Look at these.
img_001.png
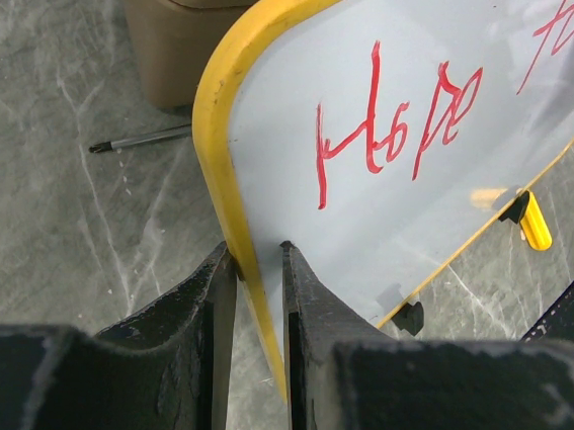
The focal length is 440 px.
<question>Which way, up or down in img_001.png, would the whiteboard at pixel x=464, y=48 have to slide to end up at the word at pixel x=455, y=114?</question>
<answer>Down.</answer>
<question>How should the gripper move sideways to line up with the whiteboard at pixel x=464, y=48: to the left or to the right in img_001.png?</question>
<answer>Right.</answer>
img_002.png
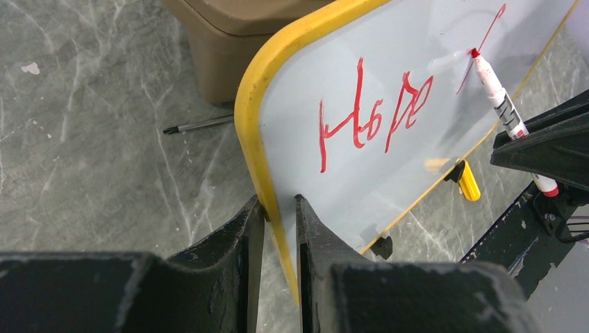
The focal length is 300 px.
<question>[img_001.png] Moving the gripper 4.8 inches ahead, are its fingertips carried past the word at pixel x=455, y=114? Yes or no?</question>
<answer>Yes.</answer>
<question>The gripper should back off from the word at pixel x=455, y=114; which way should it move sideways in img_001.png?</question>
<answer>Left.</answer>
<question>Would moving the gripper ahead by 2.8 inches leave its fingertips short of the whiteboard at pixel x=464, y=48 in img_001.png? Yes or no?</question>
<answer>No.</answer>
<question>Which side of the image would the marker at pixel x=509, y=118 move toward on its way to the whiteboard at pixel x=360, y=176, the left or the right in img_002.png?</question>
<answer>Left.</answer>
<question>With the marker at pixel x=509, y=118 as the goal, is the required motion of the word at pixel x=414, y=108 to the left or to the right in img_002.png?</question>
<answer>Right.</answer>
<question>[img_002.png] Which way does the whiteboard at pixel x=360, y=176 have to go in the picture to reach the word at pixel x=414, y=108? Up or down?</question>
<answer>Up.</answer>
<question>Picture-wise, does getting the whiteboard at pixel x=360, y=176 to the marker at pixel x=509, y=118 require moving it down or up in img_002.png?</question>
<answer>Up.</answer>
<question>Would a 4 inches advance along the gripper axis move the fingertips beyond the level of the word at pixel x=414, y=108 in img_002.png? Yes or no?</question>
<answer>Yes.</answer>
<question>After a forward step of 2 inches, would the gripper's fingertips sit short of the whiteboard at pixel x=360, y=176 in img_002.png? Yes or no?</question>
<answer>No.</answer>
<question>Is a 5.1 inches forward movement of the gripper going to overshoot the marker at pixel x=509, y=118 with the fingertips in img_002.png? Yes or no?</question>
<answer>Yes.</answer>
